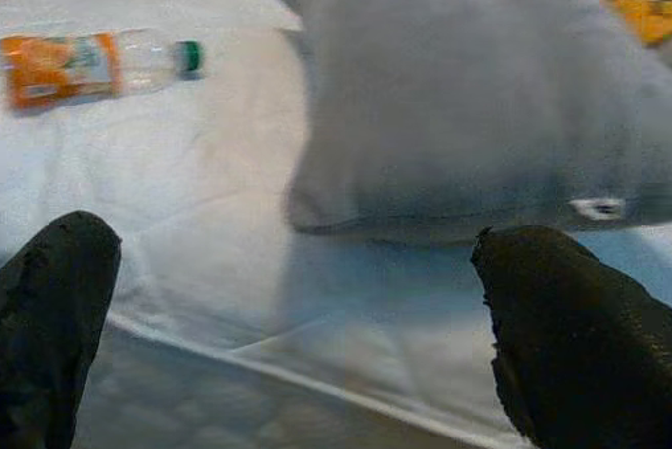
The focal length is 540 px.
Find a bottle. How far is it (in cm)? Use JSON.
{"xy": [90, 65], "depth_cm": 46.0}
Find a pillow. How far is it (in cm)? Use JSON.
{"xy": [472, 85], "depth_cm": 28.4}
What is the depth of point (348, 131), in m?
0.309
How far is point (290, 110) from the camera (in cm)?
49.1
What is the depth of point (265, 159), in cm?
43.4
